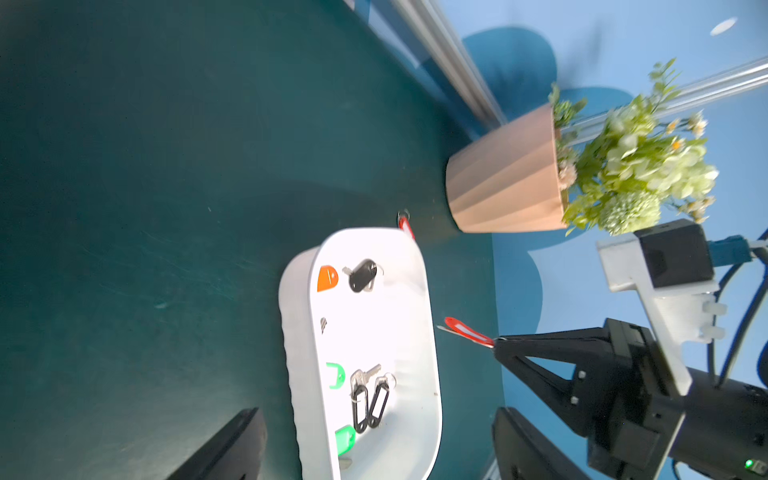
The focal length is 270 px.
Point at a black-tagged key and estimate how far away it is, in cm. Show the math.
Location: (364, 274)
Edge pixels: (350, 287), (375, 263)
Size in pixels = sqrt((375 - 350)^2 + (287 - 263)^2) = 35 px
Real size: about 4.0 cm
Distance from the camera = focal length * real size / size in pixels = 270 * 4.0 / 35 = 30.9 cm
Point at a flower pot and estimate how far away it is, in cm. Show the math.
Location: (502, 191)
Edge pixels: (446, 184), (557, 165)
Size in pixels = sqrt((557 - 446)^2 + (184 - 165)^2) = 113 px
Real size: about 16.9 cm
Distance from the camera = focal length * real size / size in pixels = 270 * 16.9 / 113 = 40.4 cm
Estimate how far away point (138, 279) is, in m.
0.16
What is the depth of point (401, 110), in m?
0.40
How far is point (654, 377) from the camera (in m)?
0.17
